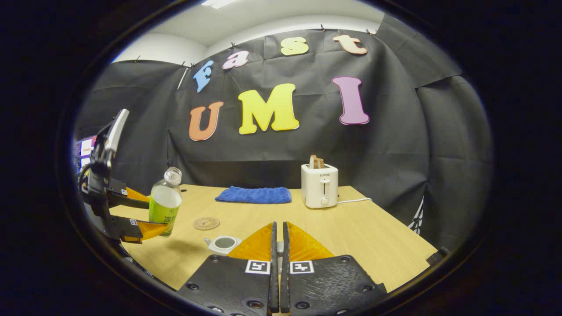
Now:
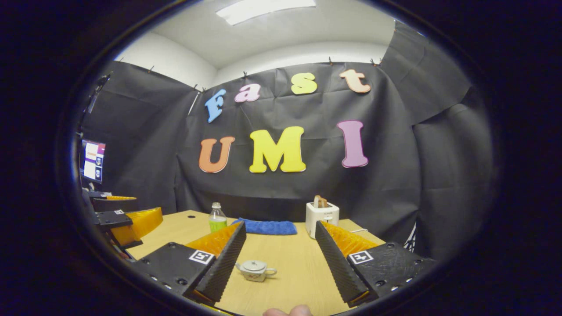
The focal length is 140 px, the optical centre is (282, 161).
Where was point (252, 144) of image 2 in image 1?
[241, 105]
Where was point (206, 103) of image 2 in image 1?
[194, 76]
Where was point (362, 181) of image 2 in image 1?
[363, 142]
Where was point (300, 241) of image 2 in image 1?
[293, 210]
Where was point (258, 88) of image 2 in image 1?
[246, 54]
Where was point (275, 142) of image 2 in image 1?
[265, 100]
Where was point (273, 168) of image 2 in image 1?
[263, 128]
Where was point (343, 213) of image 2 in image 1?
[343, 177]
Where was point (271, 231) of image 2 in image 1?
[262, 199]
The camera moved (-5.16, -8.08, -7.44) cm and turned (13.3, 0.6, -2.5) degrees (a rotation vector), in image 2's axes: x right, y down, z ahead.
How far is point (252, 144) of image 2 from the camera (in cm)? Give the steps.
In image 1: (241, 105)
Lens distortion: too large to triangulate
Estimated depth ≈ 94.0 cm
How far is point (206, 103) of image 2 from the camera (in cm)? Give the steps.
In image 1: (194, 76)
Lens distortion: too large to triangulate
Estimated depth ≈ 120.7 cm
